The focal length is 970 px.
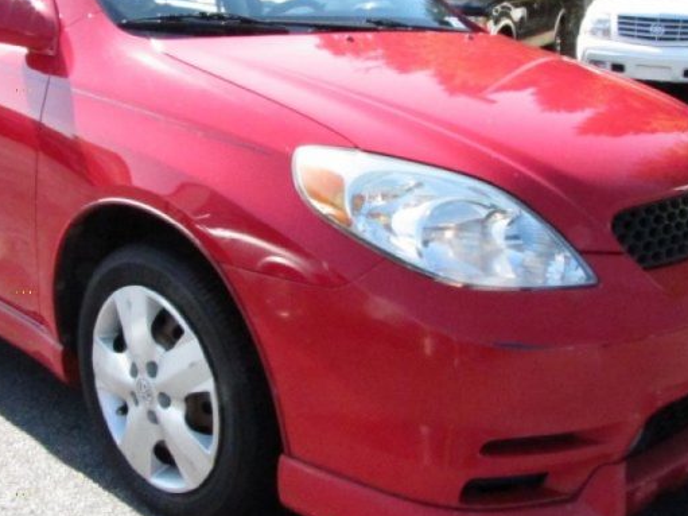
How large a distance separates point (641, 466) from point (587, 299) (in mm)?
441

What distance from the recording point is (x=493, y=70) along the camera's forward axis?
279 cm

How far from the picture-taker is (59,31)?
8.63ft

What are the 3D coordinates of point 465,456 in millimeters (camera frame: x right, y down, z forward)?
(241, 395, 1975)

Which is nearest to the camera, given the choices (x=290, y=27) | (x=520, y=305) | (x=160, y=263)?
(x=520, y=305)

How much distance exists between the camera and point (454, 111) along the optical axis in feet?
7.64

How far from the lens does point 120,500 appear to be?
8.77ft

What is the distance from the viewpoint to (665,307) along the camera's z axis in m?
2.10

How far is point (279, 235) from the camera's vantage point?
81.2 inches

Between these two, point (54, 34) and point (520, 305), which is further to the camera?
point (54, 34)

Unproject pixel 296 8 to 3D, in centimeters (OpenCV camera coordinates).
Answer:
(-15, -80, 310)

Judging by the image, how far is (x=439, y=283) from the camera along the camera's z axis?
1955 mm

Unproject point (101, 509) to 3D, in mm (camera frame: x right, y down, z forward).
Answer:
(-659, 684, 2628)

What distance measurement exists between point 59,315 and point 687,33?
9.57 metres

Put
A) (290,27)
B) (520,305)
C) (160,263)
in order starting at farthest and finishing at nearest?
1. (290,27)
2. (160,263)
3. (520,305)

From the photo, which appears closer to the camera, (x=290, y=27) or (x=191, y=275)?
(x=191, y=275)

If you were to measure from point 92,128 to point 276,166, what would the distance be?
0.62 metres

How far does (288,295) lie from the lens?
2048mm

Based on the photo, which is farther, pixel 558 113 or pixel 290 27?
pixel 290 27

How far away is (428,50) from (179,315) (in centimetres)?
118

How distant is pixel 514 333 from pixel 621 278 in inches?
11.6

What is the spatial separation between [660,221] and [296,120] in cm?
85

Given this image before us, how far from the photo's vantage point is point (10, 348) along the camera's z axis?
12.0 feet
